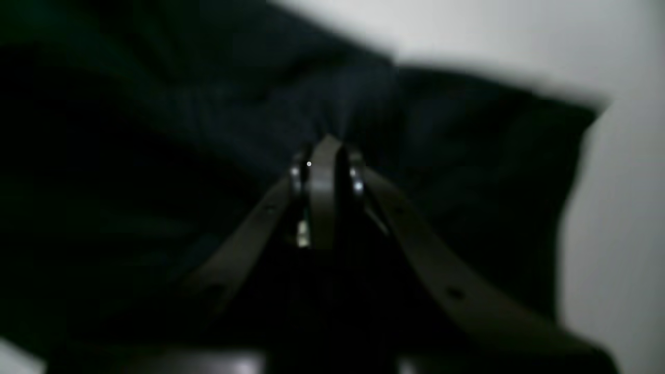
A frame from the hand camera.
Q1. Along the viewing direction, how far away is the point at <641, 203>?
(A) 22.4 cm
(B) 210.7 cm
(C) 47.3 cm
(D) 99.8 cm
A1. A

Q2. Along the viewing direction, how far away is the point at <287, 195>?
(A) 16.2 cm
(B) 9.3 cm
A2. B

Q3. Along the viewing direction, how far away is the point at <428, 247>?
(A) 6.9 cm
(B) 14.3 cm
A3. A

Q4. Along the viewing direction, how far away is the point at <470, 158>?
(A) 18.5 cm
(B) 10.9 cm
A4. A

Q5. Along the viewing direction, how far away is the point at <474, 56>?
(A) 35.5 cm
(B) 20.2 cm
(C) 11.5 cm
A5. B

Q6. Along the viewing direction, how far away is the point at <596, 304>?
(A) 20.6 cm
(B) 37.8 cm
A6. A

Q7. In this photo, does the point at <610, 159> lie less than 10 cm from the point the shot was taken from?
(A) Yes
(B) No
A7. B

